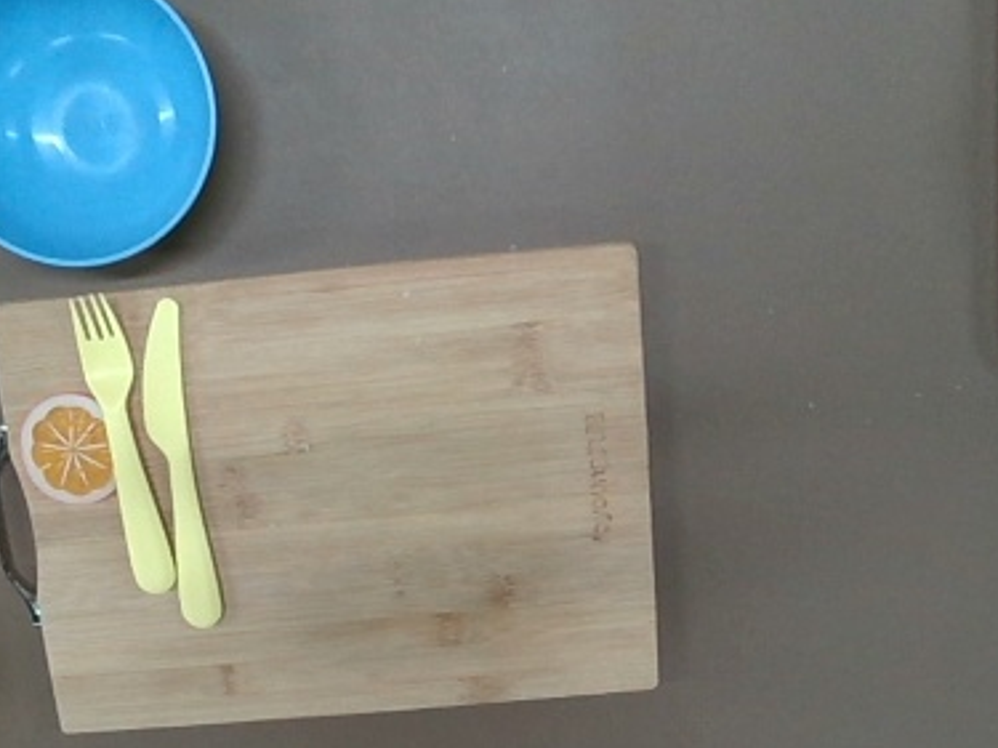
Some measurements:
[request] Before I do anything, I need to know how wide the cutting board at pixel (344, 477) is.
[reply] 32.3 cm
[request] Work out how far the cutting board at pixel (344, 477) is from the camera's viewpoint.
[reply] 53.7 cm
